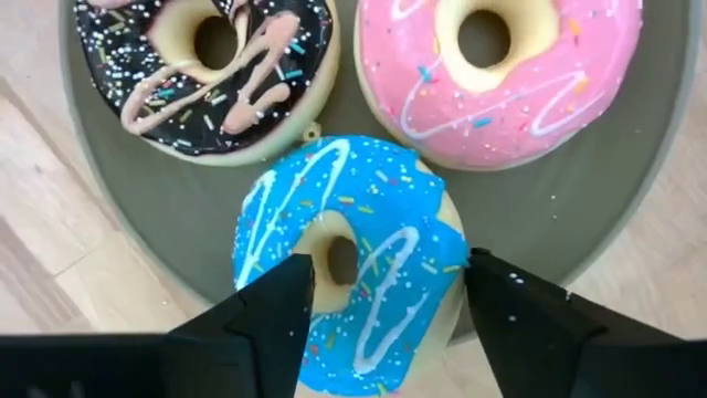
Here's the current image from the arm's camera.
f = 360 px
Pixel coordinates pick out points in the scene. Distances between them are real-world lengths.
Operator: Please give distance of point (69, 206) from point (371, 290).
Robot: 148mm
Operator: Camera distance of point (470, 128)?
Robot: 104mm
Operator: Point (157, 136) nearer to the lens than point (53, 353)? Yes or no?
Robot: No
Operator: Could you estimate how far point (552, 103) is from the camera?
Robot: 100mm
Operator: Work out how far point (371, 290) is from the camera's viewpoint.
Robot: 107mm
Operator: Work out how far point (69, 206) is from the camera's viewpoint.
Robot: 162mm
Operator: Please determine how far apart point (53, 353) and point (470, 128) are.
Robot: 100mm
